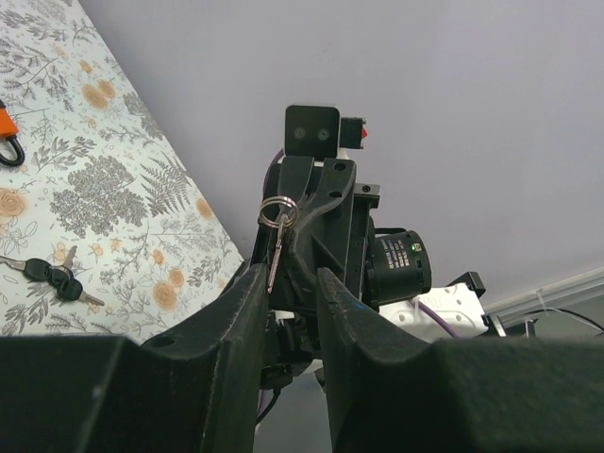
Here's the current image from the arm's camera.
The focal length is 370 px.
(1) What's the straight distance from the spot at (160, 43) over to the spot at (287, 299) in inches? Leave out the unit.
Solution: 23.5
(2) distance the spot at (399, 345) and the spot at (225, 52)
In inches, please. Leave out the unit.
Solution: 25.4
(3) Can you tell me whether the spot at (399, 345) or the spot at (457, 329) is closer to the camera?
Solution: spot at (399, 345)
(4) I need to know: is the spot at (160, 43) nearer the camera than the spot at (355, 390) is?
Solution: No.
